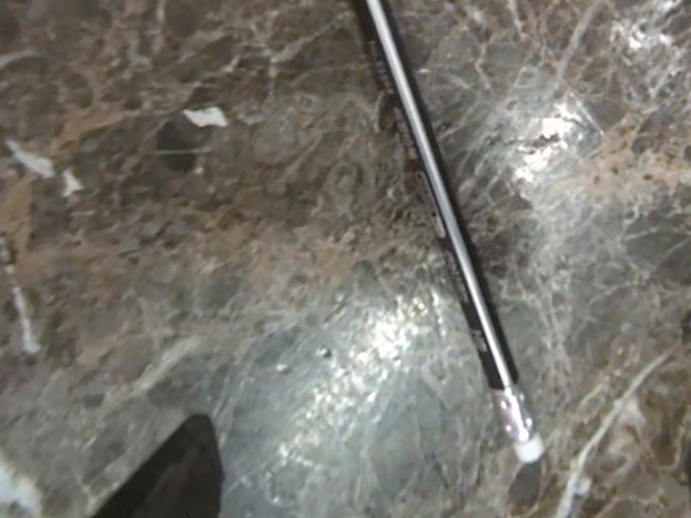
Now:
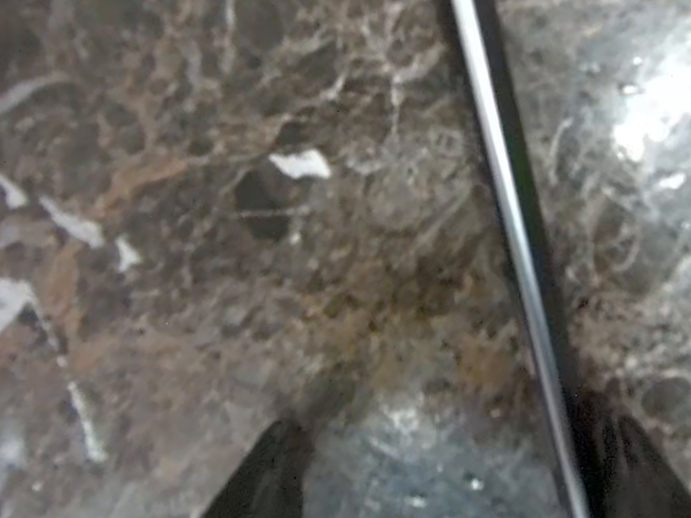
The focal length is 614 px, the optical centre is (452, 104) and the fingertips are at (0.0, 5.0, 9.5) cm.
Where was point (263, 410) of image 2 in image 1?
[168, 303]
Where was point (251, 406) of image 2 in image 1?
[159, 300]
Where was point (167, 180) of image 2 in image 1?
[106, 128]
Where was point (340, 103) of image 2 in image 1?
[234, 75]
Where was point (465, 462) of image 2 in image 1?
[317, 337]
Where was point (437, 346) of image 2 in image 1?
[299, 249]
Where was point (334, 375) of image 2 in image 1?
[223, 273]
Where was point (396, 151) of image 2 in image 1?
[272, 108]
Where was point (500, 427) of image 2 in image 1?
[342, 308]
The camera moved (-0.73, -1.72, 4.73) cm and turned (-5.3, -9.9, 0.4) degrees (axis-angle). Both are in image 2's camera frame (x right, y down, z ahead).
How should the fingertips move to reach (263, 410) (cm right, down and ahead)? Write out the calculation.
Same point in image 1: (168, 303)
Lens distortion: small
Without the rotation = (168, 303) rotated by (5.3, 9.9, -0.4) degrees = (295, 233)
Disparity in y = 233 − 410 = -177 px
Pixels from centre = 233 − 104 = 129 px
Depth = (focal length × move down − pixels from centre × move ahead) ÷ disparity = (614 × (-1.72) − 129 × 4.73) ÷ (-177) = (-1056.08 − 610.17) ÷ (-177) = -1666.25 ÷ (-177) = 9.4 cm
Right of the camera ≈ -2.9 cm
Down from the camera ≈ 4.4 cm
From the fingertips = (right, down, depth) − fingertips = (-2.9, 4.4, 9.4) − (0.0, 5.0, 9.5) = (-2.9, -0.6, -0.1) cm
Would closing now pinch that exact spot? maybe
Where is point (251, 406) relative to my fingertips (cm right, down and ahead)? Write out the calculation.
Same point in image 1: (159, 300)
Lens distortion: small
Without the rotation = (159, 300) rotated by (5.3, 9.9, -0.4) degrees = (287, 230)
Disparity in y = 230 − 406 = -176 px
Pixels from centre = 230 − 104 = 126 px
Depth = (focal length × move down − pixels from centre × move ahead) ÷ disparity = (614 × (-1.72) − 126 × 4.73) ÷ (-176) = (-1056.08 − 595.98) ÷ (-176) = -1652.06 ÷ (-176) = 9.4 cm
Right of the camera ≈ -3.1 cm
Down from the camera ≈ 4.3 cm
From the fingertips = (right, down, depth) − fingertips = (-3.1, 4.3, 9.4) − (0.0, 5.0, 9.5) = (-3.1, -0.7, -0.1) cm
Would closing now pinch that exact spot? maybe
